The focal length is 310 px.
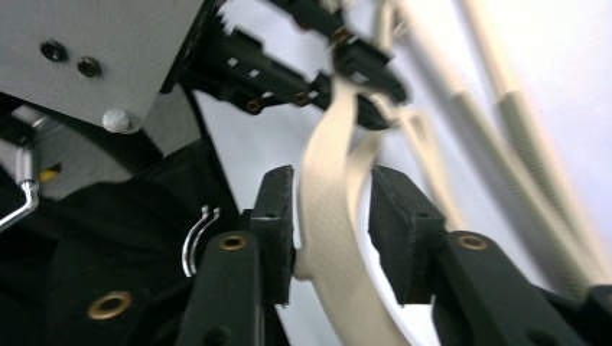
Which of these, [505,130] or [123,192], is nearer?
[505,130]

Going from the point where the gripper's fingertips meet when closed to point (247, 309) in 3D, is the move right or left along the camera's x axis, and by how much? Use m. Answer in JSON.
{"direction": "left", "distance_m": 0.019}

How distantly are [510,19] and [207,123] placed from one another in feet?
0.730

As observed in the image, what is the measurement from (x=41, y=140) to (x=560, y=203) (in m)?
1.509

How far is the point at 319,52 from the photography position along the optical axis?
0.236 metres

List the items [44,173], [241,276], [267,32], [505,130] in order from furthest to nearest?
[44,173], [267,32], [505,130], [241,276]

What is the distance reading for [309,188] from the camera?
0.318ft

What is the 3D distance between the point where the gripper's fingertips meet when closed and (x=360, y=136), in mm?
95

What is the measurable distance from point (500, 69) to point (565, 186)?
80 millimetres

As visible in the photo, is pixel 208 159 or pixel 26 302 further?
pixel 208 159

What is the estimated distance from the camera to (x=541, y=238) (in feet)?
0.504

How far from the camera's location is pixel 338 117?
12.7 cm

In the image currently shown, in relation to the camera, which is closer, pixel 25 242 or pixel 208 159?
pixel 25 242

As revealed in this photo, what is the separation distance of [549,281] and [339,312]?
4.73 inches

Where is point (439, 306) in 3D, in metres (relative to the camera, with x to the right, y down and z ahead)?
(0.031, 0.031, 0.073)

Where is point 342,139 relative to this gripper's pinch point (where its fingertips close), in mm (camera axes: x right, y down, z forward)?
(5, -19, 1)

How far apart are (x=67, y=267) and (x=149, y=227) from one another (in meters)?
0.074

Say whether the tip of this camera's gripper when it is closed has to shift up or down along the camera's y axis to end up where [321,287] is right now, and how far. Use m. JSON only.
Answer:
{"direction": "down", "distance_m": 0.026}

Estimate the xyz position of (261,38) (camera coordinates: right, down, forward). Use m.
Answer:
(-0.036, -0.110, 0.256)

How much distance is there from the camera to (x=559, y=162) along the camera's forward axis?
0.545ft

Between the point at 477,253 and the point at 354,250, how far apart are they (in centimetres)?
3.4

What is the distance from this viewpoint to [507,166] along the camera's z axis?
171 mm

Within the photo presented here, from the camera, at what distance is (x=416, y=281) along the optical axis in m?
0.077

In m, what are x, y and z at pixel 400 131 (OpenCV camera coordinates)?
(0.059, -0.025, 0.194)

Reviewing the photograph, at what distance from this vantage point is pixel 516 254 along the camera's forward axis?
153 mm

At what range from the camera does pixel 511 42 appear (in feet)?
0.665

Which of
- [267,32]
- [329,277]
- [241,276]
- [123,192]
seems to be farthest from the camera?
[123,192]
